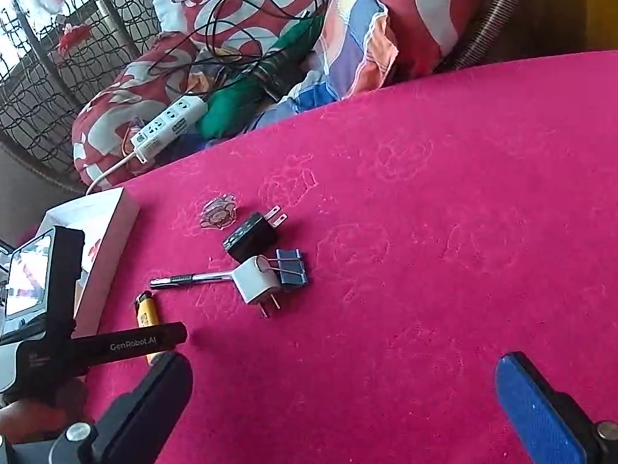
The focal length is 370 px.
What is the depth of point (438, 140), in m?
0.312
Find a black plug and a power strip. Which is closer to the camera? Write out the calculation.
Black plug: at (256, 234), depth ≈ 29.9 cm
Power strip: at (174, 123), depth ≈ 48.5 cm
Comparison: 29.9 < 48.5
Closer to the camera: black plug
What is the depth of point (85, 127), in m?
0.487
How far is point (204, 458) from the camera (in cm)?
23.7
